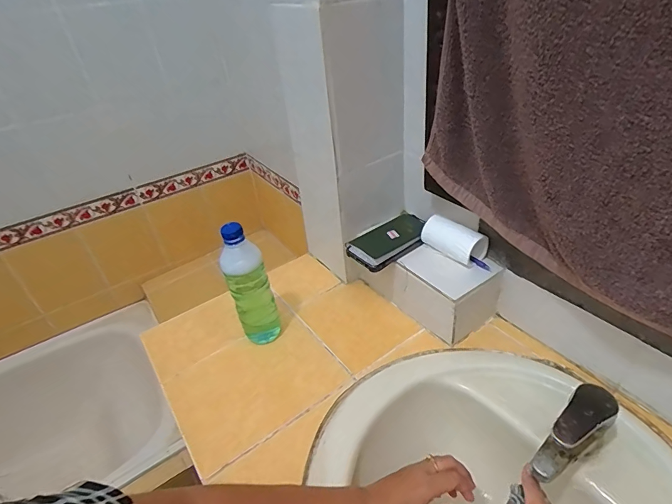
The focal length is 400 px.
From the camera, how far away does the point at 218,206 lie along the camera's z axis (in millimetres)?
1601

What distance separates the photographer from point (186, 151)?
4.663ft

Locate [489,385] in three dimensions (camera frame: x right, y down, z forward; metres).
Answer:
(0.238, 0.207, 0.611)

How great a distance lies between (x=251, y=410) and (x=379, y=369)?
0.209 meters

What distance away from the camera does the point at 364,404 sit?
2.027 ft

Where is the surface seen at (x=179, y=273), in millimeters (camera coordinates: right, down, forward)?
(-622, 84, 1651)

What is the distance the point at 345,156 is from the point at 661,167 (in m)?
0.439

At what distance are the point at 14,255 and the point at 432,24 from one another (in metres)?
1.477

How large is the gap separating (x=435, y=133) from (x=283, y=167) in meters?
1.271

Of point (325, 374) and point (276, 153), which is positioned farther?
point (276, 153)

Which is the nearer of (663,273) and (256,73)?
(663,273)

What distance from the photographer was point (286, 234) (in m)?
1.722

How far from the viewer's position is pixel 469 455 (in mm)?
576

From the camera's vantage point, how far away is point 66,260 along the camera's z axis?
4.808 ft

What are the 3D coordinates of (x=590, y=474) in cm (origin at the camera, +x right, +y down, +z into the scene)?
(33.0, 28.8, 50.3)

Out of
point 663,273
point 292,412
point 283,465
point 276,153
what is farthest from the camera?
point 276,153

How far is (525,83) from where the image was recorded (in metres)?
0.432

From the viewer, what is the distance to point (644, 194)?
0.388 meters

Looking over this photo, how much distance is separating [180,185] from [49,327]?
0.687 metres

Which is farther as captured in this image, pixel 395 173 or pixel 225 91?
pixel 225 91

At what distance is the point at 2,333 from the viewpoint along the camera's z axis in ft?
4.745

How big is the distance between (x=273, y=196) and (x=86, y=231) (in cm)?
66.0

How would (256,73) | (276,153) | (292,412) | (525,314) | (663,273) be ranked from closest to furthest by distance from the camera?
(663,273) < (292,412) < (525,314) < (256,73) < (276,153)
